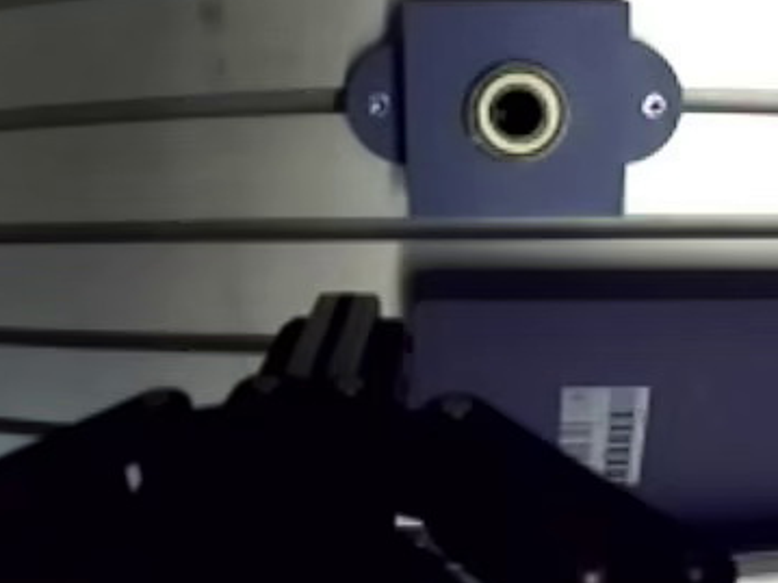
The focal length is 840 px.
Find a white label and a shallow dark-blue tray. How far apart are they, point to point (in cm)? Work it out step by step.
White label: at (610, 428), depth ≈ 34.1 cm
Shallow dark-blue tray: at (757, 358), depth ≈ 33.1 cm
Gap across the image ≈ 6.7 cm
Depth gap = 34.1 − 33.1 = 1.0 cm
Distance = √(gap across the image² + depth gap²) = √(6.7² + 1.0²) = 6.8 cm
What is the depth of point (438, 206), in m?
0.285
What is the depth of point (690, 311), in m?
0.323
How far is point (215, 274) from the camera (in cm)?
32.1
